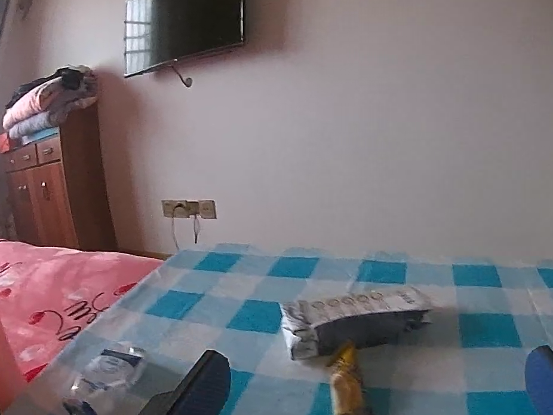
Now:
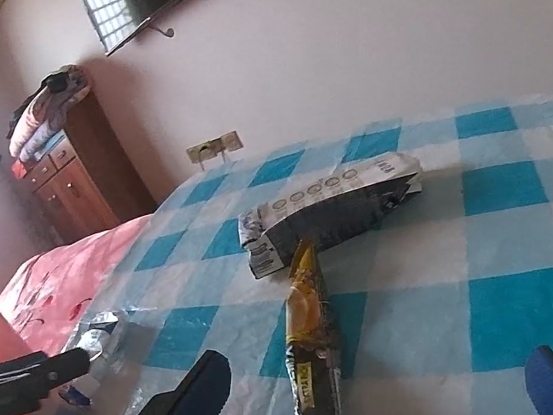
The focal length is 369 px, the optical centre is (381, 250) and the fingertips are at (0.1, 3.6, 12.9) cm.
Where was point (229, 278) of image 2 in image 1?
[262, 352]
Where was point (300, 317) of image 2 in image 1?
[344, 398]
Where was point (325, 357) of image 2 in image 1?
out of view
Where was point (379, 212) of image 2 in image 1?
[401, 332]
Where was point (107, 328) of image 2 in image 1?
[130, 360]
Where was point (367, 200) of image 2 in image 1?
[395, 322]
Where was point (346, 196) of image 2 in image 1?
[380, 315]
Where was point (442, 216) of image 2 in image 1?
[445, 344]
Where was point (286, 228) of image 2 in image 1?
[330, 327]
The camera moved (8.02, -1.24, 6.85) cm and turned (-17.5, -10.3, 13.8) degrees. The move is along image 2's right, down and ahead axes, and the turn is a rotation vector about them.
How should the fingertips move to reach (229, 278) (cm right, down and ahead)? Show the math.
Match in image 1: (262, 352)
Lens distortion: small
With the camera's turn undone = (262, 352) rotated by (17.5, 10.3, -13.8) degrees = (348, 252)
Shift in x = 348 - 229 = 119 px
Pixels from centre = 348 - 381 = -33 px
Depth = (focal length * move right - pixels from centre * move ahead) / shift = (369 * 8.02 - (-33) * 6.85) / 119 = (2959.38 - (-226.05)) / 119 = 3185.43 / 119 = 26.8 cm
Right of the camera ~ -11.8 cm
Down from the camera ~ 2.2 cm
From the fingertips = (right, down, depth) - fingertips = (-11.8, 2.2, 26.8) - (0.1, 3.6, 12.9) = (-11.9, -1.4, 13.9) cm
Would closing now pinch that exact spot? no
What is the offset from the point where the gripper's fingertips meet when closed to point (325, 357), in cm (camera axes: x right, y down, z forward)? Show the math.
Match in image 1: out of view, so can't triangulate
Depth ~ 16.8 cm
Right of the camera ~ -2.6 cm
Down from the camera ~ 5.1 cm
From the fingertips = (right, down, depth) - fingertips = (-2.6, 5.1, 16.8) - (0.1, 3.6, 12.9) = (-2.7, 1.5, 3.9) cm
Would closing now pinch that exact spot? no
